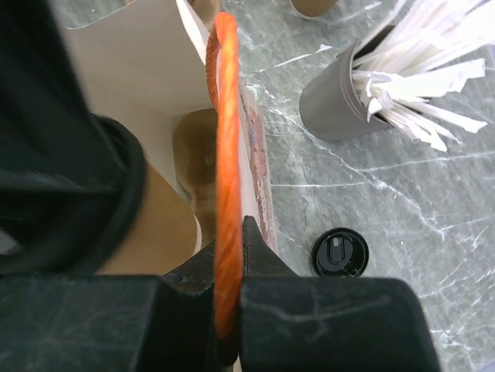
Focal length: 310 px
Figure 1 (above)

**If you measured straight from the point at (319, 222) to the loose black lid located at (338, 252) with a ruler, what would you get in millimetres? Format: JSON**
{"value_mm": 56}

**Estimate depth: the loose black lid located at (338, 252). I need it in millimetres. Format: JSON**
{"value_mm": 470}

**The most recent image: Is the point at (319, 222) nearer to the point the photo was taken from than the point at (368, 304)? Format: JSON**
{"value": false}

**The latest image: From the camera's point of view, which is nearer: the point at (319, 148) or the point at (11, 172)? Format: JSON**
{"value": "point at (11, 172)"}

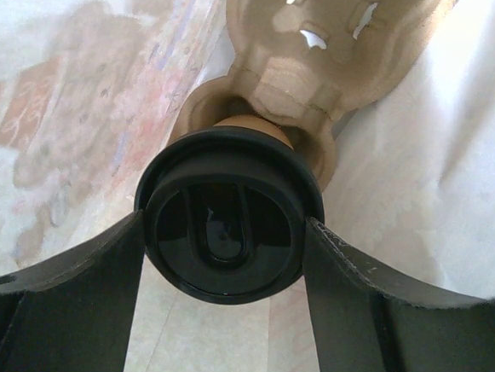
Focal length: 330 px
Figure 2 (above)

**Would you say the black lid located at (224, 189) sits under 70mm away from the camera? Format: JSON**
{"value": false}

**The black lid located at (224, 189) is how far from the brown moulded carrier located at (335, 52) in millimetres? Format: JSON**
{"value_mm": 137}

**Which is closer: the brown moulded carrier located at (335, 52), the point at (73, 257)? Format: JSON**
{"value": "point at (73, 257)"}

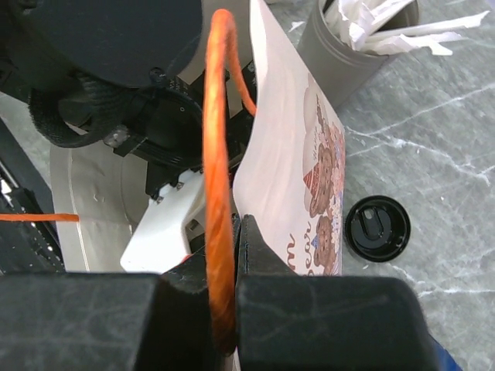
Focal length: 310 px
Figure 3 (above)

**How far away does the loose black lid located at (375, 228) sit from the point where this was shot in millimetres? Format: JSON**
{"value_mm": 420}

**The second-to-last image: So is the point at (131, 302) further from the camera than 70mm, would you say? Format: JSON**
{"value": true}

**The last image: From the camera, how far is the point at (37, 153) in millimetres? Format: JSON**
{"value_mm": 401}

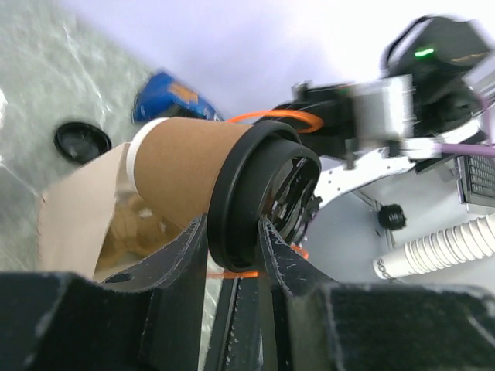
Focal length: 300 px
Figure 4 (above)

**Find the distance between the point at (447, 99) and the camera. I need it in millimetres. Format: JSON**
{"value_mm": 315}

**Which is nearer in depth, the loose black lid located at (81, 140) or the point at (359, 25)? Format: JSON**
{"value": "loose black lid located at (81, 140)"}

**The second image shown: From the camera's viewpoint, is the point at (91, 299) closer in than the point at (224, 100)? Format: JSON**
{"value": true}

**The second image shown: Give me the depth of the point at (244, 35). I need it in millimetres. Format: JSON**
{"value_mm": 230}

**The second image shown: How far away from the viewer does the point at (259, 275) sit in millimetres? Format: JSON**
{"value_mm": 148}

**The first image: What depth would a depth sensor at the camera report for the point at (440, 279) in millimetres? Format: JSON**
{"value_mm": 511}

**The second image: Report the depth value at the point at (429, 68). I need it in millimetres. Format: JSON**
{"value_mm": 197}

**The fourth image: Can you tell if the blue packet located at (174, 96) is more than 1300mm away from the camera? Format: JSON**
{"value": false}

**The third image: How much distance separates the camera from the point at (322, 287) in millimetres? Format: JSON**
{"value_mm": 33}

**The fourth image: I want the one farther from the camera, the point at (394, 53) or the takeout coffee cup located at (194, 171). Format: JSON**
{"value": "point at (394, 53)"}

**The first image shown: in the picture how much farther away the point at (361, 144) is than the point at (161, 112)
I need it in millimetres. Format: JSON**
{"value_mm": 124}

